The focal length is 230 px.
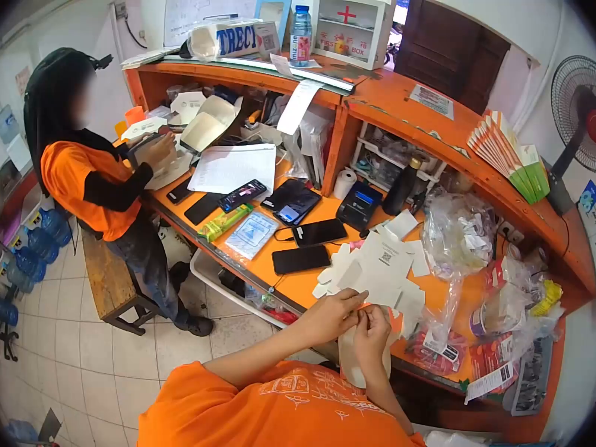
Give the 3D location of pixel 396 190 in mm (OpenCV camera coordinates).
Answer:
(336, -112, 727)

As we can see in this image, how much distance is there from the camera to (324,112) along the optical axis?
695 mm

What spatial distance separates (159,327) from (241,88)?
149.6 cm

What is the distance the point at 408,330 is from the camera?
52.7 cm

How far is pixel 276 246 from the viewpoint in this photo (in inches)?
26.42

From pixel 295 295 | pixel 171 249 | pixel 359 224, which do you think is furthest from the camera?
pixel 171 249

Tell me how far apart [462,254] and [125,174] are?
1.136 meters

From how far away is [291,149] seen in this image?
74.0 centimetres

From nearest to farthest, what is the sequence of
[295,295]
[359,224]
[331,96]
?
[331,96] < [295,295] < [359,224]

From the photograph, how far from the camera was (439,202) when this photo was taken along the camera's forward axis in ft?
2.117

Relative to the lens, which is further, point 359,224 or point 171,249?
point 171,249

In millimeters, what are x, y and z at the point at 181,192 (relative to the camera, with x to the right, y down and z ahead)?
(-427, -115, 761)

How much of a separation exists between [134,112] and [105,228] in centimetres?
75.6

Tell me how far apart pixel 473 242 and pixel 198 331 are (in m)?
1.391

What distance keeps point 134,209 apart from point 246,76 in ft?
1.917

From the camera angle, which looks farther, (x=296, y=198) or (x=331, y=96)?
(x=296, y=198)

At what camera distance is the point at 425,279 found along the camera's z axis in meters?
0.642

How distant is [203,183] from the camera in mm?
774

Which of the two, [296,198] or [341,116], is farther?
[296,198]

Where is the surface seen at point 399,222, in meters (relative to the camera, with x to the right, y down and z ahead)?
(0.361, -0.005, 0.757)

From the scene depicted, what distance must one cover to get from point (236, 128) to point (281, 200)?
1.653ft

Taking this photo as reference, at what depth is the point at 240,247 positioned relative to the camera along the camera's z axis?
650 millimetres

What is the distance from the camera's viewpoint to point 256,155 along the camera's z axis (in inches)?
32.01
